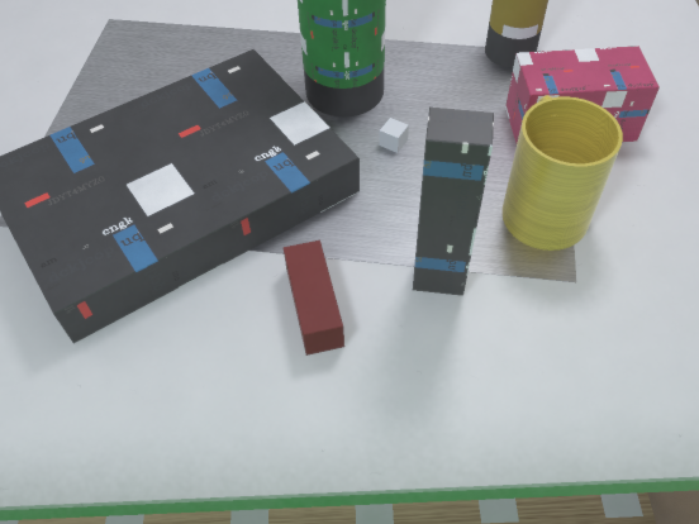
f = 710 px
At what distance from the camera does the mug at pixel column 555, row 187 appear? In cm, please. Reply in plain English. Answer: The depth is 59.7 centimetres.
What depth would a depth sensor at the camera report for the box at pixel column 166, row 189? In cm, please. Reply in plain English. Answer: The camera is 65.3 centimetres from the box at pixel column 166, row 189.
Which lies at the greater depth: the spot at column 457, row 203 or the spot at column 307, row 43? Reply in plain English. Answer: The spot at column 307, row 43 is farther.
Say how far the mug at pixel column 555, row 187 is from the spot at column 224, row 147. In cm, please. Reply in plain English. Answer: Somewhere around 30.8 centimetres.
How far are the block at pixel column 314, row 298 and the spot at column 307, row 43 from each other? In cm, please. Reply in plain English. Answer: About 27.9 centimetres.
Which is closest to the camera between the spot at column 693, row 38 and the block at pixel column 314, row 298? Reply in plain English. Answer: The block at pixel column 314, row 298 is the nearer one.
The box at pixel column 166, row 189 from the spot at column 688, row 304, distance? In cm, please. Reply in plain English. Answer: Approximately 47.9 centimetres.
